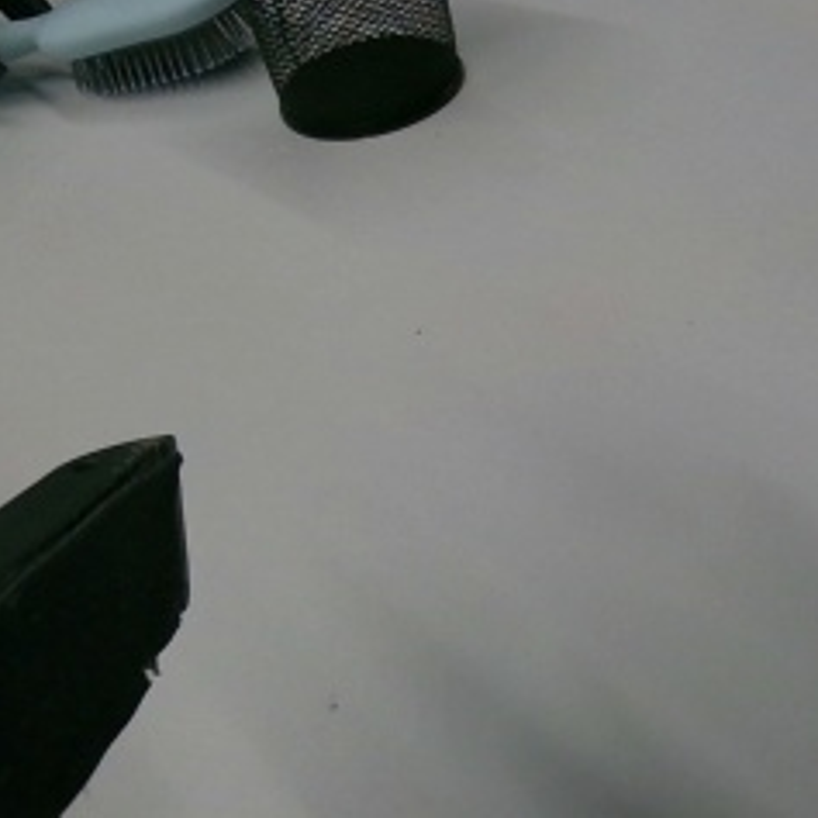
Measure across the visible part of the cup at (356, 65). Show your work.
Actual size ≈ 7.9 cm
Endpoints: (267, 65), (460, 65)
Size in pixels = 460 - 267 = 193 px
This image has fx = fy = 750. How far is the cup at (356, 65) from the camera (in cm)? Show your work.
Depth = focal length * actual size / size in pixels = 750 * 7.9 / 193 = 30.7 cm
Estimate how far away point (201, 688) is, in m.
0.163
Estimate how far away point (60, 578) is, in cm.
6.5
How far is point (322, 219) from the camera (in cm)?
27.5
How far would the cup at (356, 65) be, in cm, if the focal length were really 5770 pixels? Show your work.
Depth = focal length * actual size / size in pixels = 5770 * 7.9 / 193 = 236.2 cm
